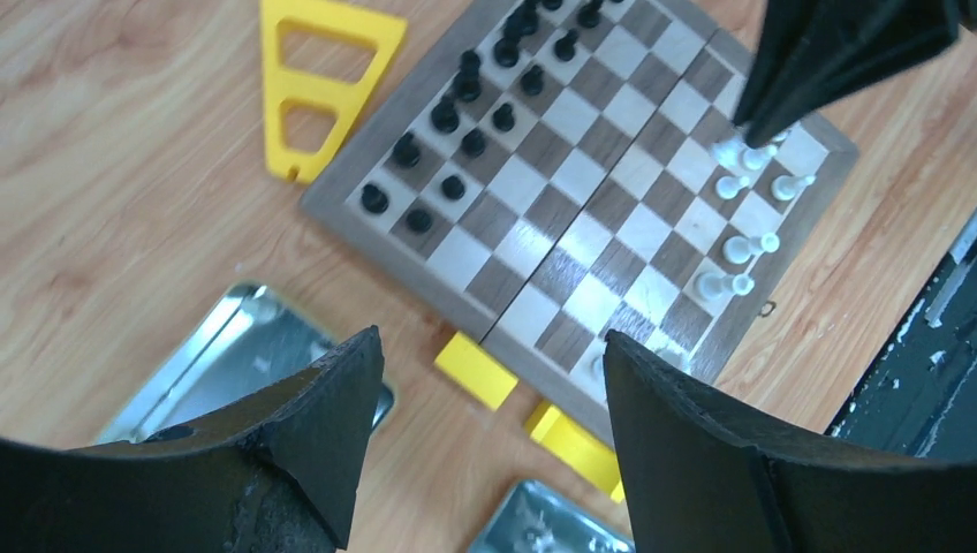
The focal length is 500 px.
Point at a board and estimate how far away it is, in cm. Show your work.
Location: (575, 242)
Opposite edges: (428, 53), (760, 310)
Apparent size = √((760 − 428)² + (310 − 53)²) = 420 px
True size ≈ 28.6 cm
Distance = focal length × true size ÷ apparent size = 500 × 28.6 ÷ 420 = 34.0 cm
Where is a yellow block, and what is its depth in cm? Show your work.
Location: (466, 363)
Opposite edges: (446, 346), (507, 396)
Apparent size = √((507 − 446)² + (396 − 346)²) = 79 px
True size ≈ 5.0 cm
Distance = focal length × true size ÷ apparent size = 500 × 5.0 ÷ 79 = 31.6 cm
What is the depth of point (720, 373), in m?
0.364
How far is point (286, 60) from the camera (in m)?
0.335
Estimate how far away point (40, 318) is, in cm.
30.2
